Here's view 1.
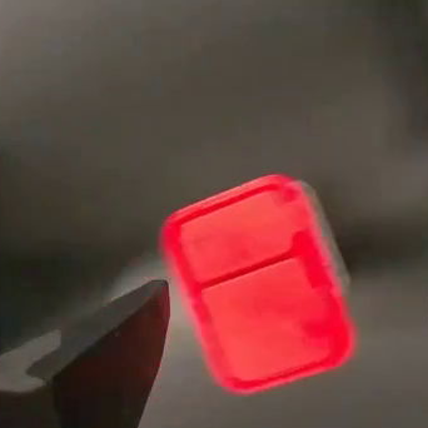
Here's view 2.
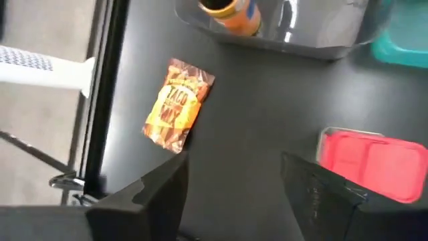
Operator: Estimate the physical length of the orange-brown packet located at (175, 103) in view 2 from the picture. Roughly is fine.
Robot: 12 centimetres
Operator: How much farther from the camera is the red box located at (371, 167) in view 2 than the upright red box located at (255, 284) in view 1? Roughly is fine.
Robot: 4 centimetres
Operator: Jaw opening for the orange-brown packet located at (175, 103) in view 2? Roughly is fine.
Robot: 7 centimetres
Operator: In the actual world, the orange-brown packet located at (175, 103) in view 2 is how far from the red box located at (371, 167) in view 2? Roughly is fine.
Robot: 24 centimetres
